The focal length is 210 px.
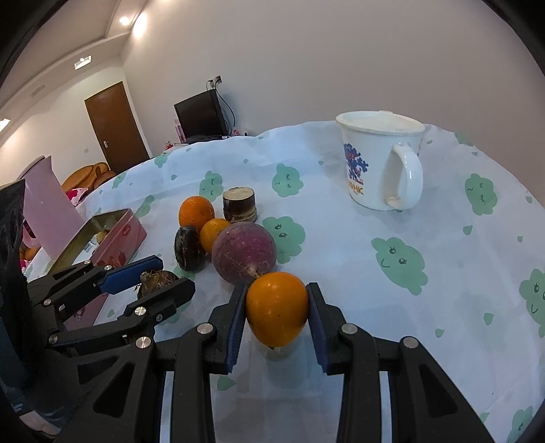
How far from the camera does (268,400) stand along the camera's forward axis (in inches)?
3.91

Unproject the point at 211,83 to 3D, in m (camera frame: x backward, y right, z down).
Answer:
(-1.424, -0.569, -1.327)

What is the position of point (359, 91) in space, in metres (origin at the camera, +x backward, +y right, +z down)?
(-0.862, 0.451, -0.769)

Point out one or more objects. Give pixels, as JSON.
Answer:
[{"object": "pink jug", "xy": [48, 218]}]

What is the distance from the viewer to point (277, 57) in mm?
979

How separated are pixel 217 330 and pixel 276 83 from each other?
1488 millimetres

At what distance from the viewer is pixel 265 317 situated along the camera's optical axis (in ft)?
0.319

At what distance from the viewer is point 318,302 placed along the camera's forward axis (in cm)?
9.8

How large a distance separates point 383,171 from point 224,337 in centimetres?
19.2

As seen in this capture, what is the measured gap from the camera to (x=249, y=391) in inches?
4.14

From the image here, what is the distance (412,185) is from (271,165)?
0.207 meters

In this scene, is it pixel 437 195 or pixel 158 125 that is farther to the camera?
pixel 158 125

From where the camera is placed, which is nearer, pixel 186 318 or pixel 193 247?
pixel 186 318

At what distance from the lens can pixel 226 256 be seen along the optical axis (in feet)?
0.484

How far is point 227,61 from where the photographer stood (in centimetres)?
120.0

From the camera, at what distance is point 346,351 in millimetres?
68

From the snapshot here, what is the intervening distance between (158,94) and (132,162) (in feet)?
6.153

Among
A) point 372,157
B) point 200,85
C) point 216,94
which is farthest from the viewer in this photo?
point 200,85
